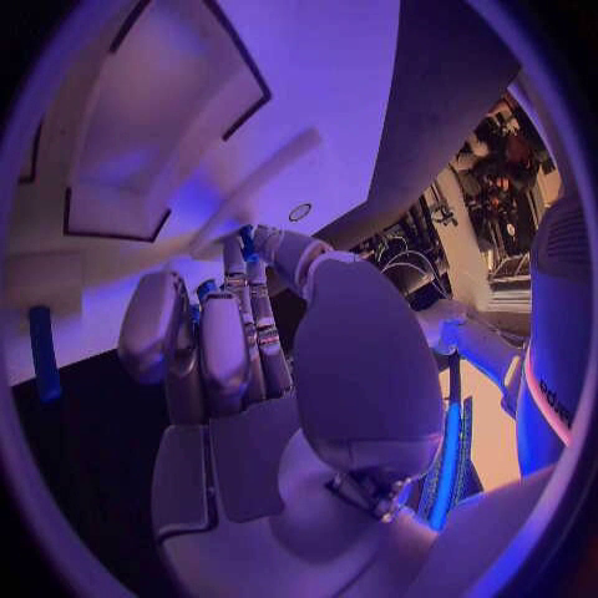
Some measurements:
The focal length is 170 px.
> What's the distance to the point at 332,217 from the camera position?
216 millimetres
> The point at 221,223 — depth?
101 millimetres
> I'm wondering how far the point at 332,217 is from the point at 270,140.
162 millimetres
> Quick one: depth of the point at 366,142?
102 millimetres
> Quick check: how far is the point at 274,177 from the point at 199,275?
109 millimetres
